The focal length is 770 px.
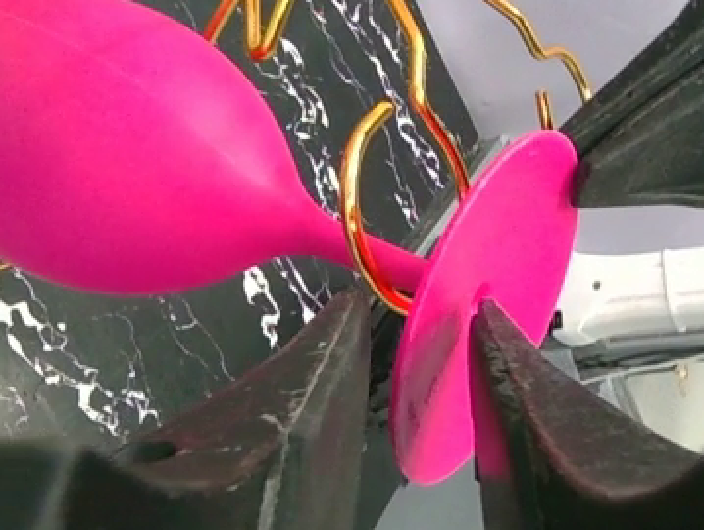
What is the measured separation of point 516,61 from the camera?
782 mm

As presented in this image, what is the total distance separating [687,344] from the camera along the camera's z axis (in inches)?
33.86

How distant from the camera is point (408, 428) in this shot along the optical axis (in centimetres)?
13.5

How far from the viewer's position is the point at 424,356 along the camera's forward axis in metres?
0.131

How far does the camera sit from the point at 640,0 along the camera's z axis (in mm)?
694

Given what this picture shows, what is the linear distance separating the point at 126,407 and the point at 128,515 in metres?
0.432

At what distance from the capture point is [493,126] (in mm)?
835

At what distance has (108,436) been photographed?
0.445 metres

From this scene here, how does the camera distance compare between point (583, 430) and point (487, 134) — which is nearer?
point (583, 430)

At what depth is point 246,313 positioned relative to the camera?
0.536 meters

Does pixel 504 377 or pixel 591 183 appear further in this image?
pixel 591 183

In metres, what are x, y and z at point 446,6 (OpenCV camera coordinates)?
(0.097, -0.267, 0.776)

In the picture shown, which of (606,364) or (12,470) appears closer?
(12,470)

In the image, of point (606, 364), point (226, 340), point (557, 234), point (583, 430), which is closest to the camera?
point (583, 430)

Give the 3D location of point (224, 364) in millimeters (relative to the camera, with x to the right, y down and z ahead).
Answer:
(-82, 64, 516)

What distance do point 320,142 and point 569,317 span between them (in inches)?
9.42

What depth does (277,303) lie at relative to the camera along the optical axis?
56.0 cm

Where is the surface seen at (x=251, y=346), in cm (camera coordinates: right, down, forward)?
(-6.7, 5.5, 53.6)

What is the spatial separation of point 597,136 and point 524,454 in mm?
103

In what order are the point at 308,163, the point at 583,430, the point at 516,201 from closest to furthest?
the point at 583,430, the point at 516,201, the point at 308,163

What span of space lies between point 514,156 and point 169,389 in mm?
387

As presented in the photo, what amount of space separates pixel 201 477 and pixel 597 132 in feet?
0.400

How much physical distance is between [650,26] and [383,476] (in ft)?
1.575
